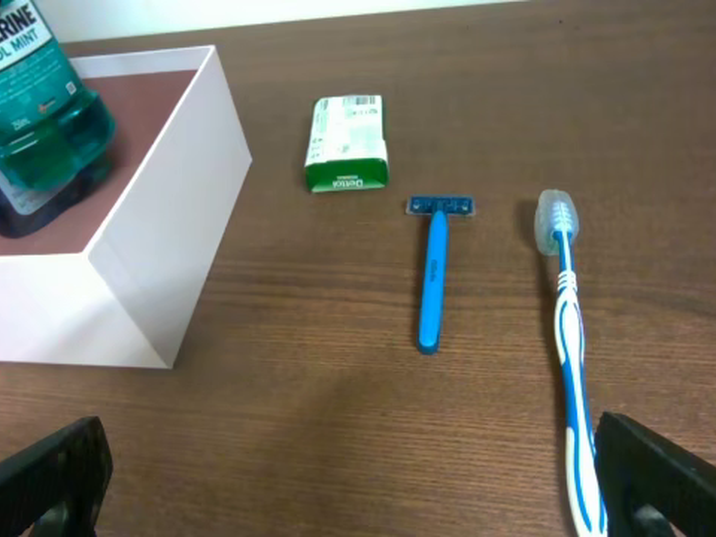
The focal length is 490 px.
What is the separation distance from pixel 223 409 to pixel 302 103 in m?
0.295

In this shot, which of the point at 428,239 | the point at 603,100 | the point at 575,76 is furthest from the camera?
the point at 575,76

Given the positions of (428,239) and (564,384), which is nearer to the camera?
(564,384)

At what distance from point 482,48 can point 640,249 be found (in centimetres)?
27.7

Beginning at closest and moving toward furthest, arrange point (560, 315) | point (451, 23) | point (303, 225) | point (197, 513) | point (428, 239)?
point (197, 513) → point (560, 315) → point (428, 239) → point (303, 225) → point (451, 23)

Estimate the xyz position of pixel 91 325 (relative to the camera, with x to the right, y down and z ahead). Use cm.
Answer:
(-13.0, 2.8, 23.0)

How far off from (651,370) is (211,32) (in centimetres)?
57.8

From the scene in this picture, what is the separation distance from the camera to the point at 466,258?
11.51 inches

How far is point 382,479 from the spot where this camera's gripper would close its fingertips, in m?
0.132

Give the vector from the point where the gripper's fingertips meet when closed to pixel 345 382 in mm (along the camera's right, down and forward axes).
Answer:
(-3, 23, 151)

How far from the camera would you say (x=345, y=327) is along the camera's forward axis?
0.269 meters

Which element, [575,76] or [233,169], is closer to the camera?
[233,169]

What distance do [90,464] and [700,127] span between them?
1.375 ft

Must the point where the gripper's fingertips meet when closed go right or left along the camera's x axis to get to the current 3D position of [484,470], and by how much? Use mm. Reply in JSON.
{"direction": "right", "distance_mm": 58}

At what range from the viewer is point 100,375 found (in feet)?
0.866

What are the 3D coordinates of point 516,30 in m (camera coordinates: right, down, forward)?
(0.159, -0.238, 0.487)

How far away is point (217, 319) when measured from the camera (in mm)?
281

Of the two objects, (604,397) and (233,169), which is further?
(233,169)

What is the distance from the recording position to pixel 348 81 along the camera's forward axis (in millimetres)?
455

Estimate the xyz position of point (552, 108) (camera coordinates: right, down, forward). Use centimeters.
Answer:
(15.5, -12.8, 38.9)

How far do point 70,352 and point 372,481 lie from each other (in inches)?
6.81

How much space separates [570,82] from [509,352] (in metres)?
0.277

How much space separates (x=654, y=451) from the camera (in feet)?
0.246

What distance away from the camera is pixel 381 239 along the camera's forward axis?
1.019ft

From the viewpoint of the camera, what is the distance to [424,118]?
1.306ft

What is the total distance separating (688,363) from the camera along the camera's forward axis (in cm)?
23.4

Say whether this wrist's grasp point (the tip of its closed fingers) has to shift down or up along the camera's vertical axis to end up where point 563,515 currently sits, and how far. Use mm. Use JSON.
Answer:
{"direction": "down", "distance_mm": 65}
